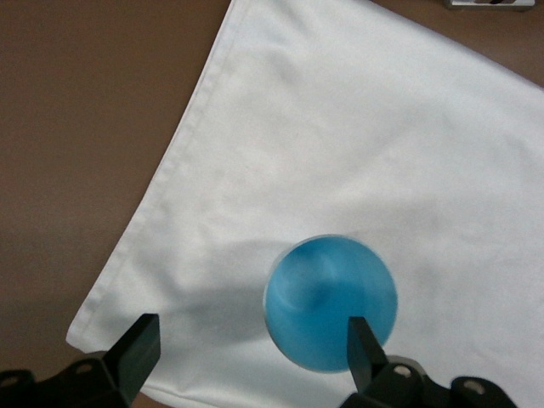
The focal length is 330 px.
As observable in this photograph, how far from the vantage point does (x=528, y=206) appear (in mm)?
286

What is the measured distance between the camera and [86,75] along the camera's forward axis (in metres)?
0.26

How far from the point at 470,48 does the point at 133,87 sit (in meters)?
0.29

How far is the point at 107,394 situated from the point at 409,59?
306mm

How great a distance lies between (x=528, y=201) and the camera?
28.6 centimetres

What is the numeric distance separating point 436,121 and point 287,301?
19.7cm

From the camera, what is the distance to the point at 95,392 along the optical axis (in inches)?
3.58

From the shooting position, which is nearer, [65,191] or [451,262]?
[65,191]

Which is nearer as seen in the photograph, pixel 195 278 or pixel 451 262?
pixel 195 278

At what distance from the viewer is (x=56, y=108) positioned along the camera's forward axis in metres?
0.26

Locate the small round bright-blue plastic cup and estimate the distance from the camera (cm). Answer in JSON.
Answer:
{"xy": [331, 303], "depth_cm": 24.7}

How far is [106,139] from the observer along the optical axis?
0.845 feet

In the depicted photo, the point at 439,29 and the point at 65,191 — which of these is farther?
the point at 439,29

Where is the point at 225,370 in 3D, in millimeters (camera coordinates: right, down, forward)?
(-36, 118, 238)

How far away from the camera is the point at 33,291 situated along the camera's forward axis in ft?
0.81

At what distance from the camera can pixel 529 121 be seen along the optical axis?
0.29m

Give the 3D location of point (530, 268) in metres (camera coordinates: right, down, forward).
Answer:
(0.222, 0.052, 0.282)

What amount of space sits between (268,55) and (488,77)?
0.631 feet
